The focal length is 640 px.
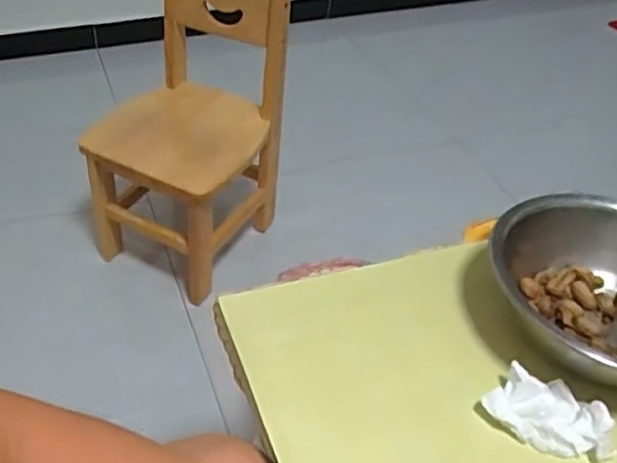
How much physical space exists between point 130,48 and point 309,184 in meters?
0.74

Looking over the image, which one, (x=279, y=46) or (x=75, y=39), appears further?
(x=75, y=39)

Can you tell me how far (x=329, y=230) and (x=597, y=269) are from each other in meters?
1.09

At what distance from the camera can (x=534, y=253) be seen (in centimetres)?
61.8

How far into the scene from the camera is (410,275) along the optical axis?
62.6 cm

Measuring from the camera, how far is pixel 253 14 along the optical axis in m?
1.16

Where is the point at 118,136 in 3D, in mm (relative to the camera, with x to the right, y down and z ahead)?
(-342, -172, 1105)

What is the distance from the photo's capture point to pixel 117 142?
1097 mm

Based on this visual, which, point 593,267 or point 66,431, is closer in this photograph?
point 66,431

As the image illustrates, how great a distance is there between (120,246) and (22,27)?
790mm

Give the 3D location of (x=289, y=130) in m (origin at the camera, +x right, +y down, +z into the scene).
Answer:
(-0.053, -0.256, 1.610)

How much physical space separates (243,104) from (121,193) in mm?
283

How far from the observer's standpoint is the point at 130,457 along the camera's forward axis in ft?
1.13

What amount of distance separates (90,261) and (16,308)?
0.664ft

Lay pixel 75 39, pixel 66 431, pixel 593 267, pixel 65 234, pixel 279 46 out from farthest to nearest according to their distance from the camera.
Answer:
pixel 75 39, pixel 65 234, pixel 279 46, pixel 593 267, pixel 66 431

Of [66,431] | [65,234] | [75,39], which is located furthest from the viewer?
[75,39]

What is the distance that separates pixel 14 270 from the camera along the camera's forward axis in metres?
1.26

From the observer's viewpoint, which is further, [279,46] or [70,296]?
[70,296]

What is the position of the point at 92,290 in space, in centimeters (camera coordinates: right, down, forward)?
(-44.2, 12.2, 126.1)

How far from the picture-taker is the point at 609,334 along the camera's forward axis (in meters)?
0.58

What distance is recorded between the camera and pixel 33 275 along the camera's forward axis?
126.2cm

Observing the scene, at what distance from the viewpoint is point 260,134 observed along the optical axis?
1.10m

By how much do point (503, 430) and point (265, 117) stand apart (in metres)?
0.79
